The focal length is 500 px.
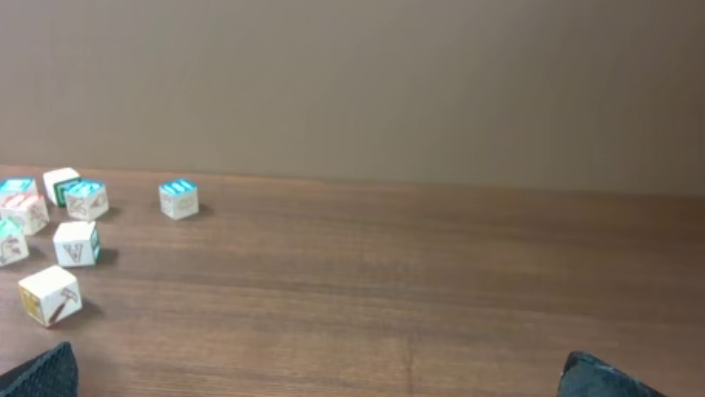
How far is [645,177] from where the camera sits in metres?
0.664

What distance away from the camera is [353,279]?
1.472 ft

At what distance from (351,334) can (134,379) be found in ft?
0.514

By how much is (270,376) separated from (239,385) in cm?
2.1

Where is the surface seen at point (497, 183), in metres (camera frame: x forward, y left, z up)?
(0.661, -0.187, 0.019)

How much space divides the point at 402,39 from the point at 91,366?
1.480ft

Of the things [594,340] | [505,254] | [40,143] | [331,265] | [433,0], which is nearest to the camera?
[594,340]

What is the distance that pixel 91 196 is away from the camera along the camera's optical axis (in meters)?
0.496

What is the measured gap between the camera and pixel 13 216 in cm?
45.6

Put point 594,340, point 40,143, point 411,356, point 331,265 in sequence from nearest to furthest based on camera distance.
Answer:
point 411,356 → point 594,340 → point 331,265 → point 40,143

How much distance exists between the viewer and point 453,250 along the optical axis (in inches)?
20.01

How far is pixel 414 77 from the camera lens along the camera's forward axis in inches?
23.38

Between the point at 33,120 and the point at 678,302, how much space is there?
28.54 inches

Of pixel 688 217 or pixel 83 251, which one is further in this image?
pixel 688 217

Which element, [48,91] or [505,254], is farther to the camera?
[48,91]

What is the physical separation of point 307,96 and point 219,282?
0.876ft

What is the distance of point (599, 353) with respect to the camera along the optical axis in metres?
0.389

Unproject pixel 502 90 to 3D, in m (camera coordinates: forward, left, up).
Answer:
(0.605, -0.177, 0.129)

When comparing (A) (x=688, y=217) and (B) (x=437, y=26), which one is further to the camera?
(A) (x=688, y=217)

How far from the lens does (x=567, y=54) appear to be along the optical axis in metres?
0.590

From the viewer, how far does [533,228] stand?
564 millimetres

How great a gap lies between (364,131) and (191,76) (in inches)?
8.60

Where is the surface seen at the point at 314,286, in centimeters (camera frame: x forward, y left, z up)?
(43.4, 3.3, -7.7)
